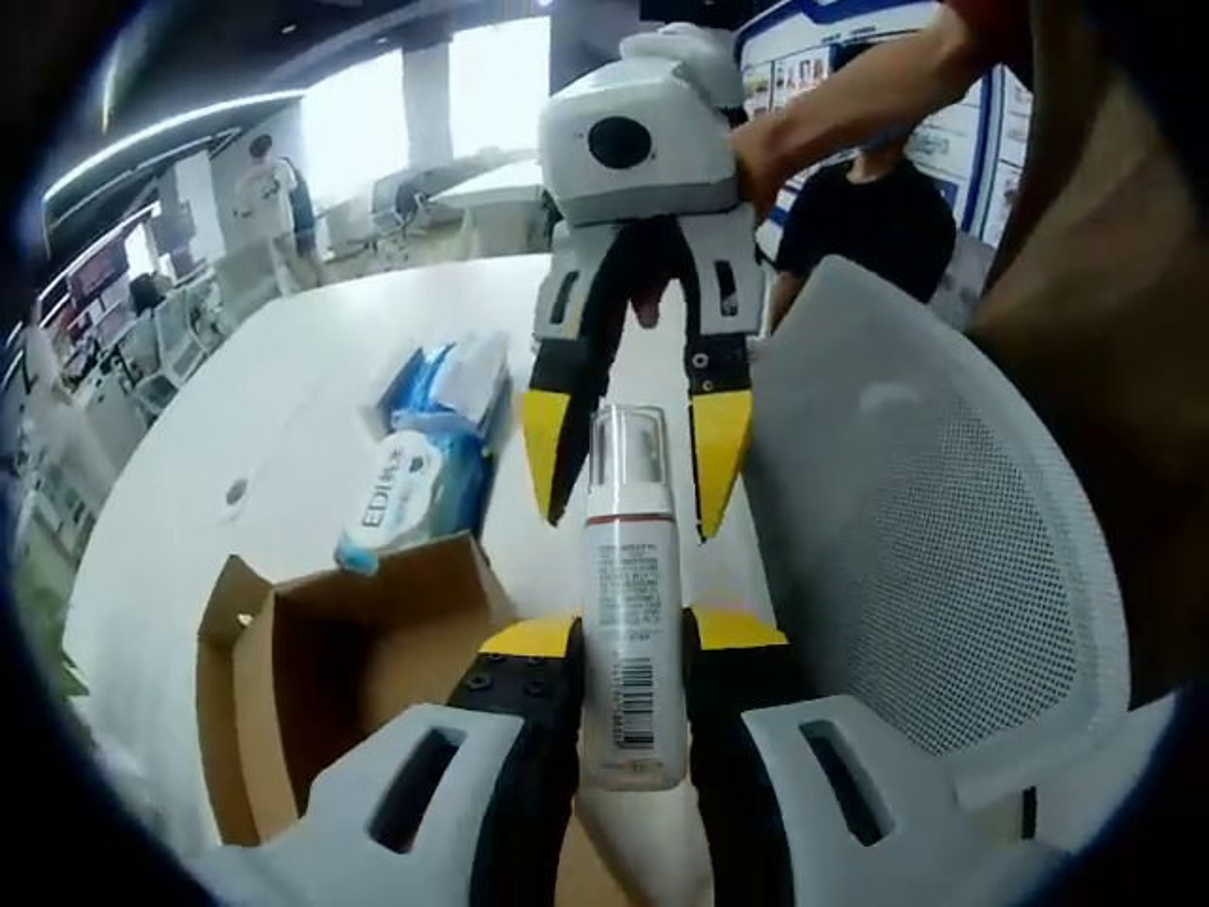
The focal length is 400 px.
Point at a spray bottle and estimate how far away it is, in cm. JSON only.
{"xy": [635, 726], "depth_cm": 8.4}
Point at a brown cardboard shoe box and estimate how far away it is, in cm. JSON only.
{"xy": [312, 660], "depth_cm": 17.4}
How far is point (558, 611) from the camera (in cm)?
27.2
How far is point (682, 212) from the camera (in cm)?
14.6
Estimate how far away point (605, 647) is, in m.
0.096
